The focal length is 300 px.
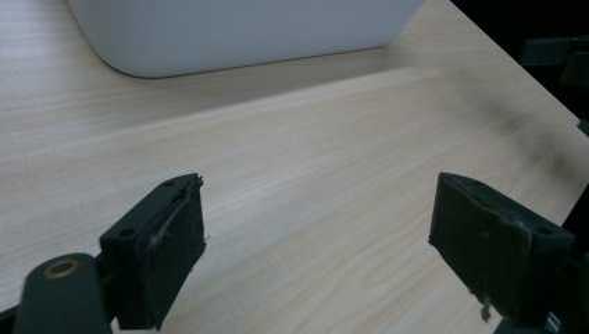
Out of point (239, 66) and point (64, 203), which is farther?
point (239, 66)

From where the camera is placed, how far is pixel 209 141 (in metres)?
0.179

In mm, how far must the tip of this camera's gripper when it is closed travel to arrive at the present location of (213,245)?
66

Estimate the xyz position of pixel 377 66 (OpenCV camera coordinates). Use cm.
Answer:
(8.6, -10.5, 31.4)

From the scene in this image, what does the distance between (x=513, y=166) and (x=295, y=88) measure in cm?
24.6

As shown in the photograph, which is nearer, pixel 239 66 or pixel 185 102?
pixel 185 102

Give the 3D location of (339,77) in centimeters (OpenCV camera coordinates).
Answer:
(4.1, -8.2, 27.4)

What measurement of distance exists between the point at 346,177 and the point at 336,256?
2.30 inches

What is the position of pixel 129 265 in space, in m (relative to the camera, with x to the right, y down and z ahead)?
(-0.034, 0.020, 0.062)

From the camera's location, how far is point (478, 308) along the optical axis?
189mm

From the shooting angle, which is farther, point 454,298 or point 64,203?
point 454,298

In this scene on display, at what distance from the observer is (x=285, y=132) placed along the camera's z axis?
0.681 feet

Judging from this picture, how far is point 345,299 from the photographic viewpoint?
0.157 meters

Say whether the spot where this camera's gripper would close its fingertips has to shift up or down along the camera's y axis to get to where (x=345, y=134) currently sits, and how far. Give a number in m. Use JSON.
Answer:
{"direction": "up", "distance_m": 0.033}

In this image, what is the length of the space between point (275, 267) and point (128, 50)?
0.462ft

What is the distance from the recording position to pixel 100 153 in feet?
0.489

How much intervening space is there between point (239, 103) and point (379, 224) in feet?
0.404

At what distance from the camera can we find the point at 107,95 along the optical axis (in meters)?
0.169

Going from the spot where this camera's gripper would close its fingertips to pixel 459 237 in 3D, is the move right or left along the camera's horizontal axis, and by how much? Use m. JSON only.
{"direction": "right", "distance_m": 0.036}

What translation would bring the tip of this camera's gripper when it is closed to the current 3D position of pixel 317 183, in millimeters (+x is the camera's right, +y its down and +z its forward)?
(5, 3, 81)

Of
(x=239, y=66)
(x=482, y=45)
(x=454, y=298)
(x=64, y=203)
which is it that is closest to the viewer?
(x=64, y=203)

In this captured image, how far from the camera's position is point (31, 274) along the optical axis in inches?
2.27

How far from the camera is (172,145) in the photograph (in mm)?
168

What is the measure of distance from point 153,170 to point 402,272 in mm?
153

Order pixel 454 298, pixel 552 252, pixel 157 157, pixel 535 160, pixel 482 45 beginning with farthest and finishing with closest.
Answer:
pixel 482 45
pixel 535 160
pixel 454 298
pixel 157 157
pixel 552 252

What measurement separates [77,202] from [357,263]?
144 mm

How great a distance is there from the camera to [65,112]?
0.505ft
